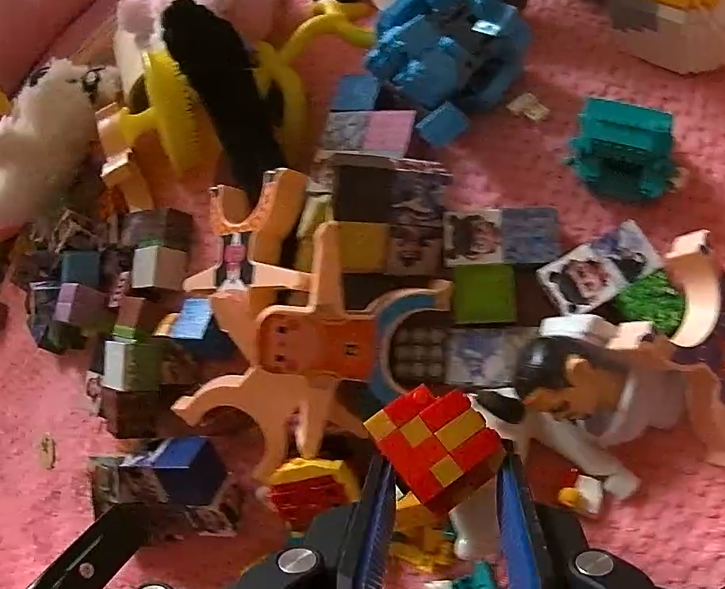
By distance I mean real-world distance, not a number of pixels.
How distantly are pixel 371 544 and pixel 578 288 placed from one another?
109 millimetres

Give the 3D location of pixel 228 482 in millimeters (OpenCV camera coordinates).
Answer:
(-59, 77, 192)

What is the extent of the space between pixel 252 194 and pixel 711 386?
192 millimetres

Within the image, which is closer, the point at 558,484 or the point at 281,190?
the point at 558,484

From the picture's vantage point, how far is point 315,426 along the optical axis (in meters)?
0.164

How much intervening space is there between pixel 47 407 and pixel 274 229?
0.216m

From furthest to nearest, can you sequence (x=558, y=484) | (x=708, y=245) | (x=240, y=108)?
1. (x=240, y=108)
2. (x=558, y=484)
3. (x=708, y=245)

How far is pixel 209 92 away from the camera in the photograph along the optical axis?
20.4 cm

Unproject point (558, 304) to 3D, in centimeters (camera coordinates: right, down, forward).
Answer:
(6.5, 0.3, 15.4)

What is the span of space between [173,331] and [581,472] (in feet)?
0.579

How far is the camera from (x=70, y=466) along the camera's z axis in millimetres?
247

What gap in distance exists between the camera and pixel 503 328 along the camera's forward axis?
16.5 cm

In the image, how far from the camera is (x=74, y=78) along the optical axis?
0.830ft

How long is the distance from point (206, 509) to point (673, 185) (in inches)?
8.69

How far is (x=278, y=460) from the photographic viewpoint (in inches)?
7.13

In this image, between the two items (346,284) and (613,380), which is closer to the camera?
(613,380)

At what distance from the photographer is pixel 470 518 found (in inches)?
5.67

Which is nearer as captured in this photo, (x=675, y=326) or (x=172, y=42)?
(x=675, y=326)

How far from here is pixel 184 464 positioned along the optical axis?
0.174 m

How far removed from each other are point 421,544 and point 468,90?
182 mm

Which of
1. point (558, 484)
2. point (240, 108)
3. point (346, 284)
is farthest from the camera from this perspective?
point (240, 108)

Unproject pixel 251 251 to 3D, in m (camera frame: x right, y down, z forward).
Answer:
(-0.044, -0.018, 0.194)

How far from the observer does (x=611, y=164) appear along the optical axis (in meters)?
0.160
